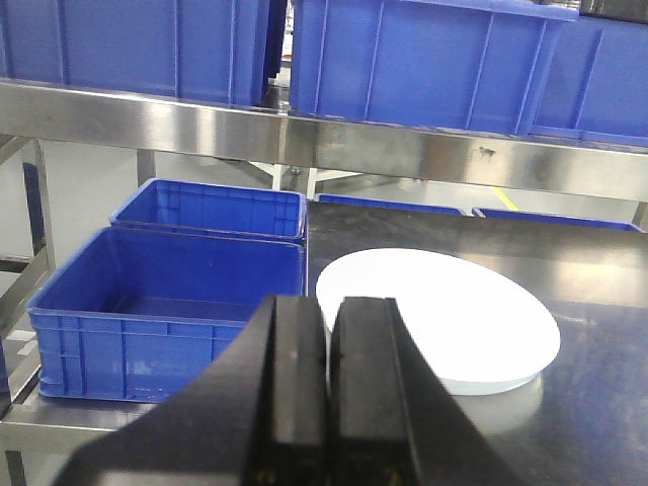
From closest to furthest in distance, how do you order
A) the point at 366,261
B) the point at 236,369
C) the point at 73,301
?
the point at 236,369 < the point at 366,261 < the point at 73,301

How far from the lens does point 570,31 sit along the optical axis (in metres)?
0.718

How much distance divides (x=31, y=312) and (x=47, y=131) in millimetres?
310

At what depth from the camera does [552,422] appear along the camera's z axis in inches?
12.27

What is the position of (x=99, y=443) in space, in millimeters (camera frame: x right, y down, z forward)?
(-26, 27, 62)

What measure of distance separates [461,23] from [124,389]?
735 millimetres

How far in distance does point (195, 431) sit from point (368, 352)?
0.117 feet

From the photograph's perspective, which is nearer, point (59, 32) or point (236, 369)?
point (236, 369)

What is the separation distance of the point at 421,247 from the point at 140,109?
1.148 ft

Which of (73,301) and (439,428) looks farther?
(73,301)

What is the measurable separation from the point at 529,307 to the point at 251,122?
35.5cm

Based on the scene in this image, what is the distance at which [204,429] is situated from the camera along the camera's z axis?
0.068 m

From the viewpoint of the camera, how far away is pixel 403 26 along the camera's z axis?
0.622 meters

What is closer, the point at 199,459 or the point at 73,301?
the point at 199,459

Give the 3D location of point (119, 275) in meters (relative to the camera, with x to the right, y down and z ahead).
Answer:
(-0.411, 0.121, 1.101)

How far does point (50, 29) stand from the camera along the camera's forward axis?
0.589 metres

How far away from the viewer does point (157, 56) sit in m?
0.612

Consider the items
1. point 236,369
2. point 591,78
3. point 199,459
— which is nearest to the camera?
point 199,459

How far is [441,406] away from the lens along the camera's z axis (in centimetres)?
7.9

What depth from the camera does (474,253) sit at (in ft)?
1.768

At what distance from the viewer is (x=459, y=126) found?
0.666 meters

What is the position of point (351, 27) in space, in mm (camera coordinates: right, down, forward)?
(52, -237, 623)

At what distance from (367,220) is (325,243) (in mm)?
86
